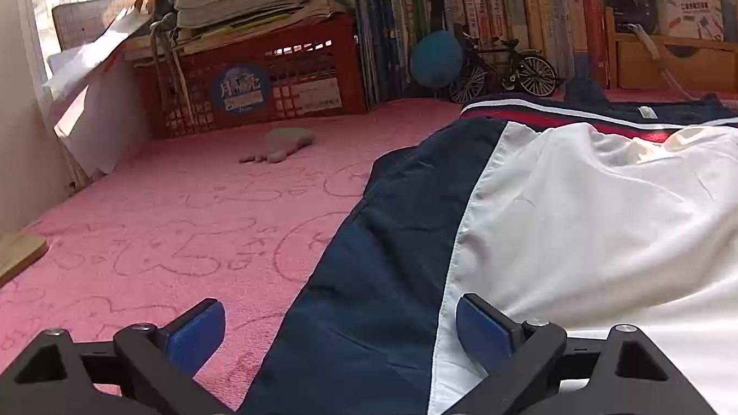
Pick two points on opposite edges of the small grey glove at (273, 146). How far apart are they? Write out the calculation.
Real span ≈ 7.2 cm
Opposite edges: (250, 162), (304, 128)
Apparent span = √((304 − 250)² + (162 − 128)²) = 64 px
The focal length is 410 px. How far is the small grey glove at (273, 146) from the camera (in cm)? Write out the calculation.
Depth = focal length × real span / apparent span = 410 × 7.2 / 64 = 46.1 cm
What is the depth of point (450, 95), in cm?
52.2
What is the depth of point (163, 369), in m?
0.075
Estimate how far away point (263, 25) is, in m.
0.455
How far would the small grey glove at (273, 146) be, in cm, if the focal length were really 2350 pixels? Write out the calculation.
Depth = focal length × real span / apparent span = 2350 × 7.2 / 64 = 264.4 cm
